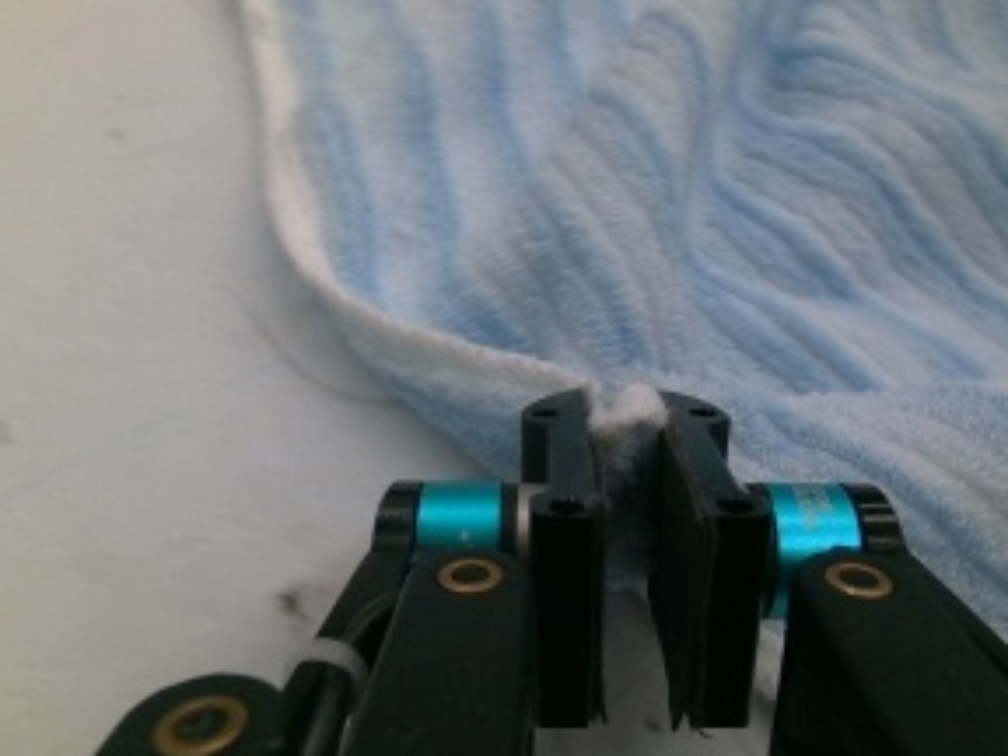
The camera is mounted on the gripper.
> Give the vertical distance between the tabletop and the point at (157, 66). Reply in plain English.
Relative to the tabletop, the height of the point at (157, 66) is 0.0 centimeters.
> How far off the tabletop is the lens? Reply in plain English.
The lens's height over the tabletop is 10.9 centimeters.
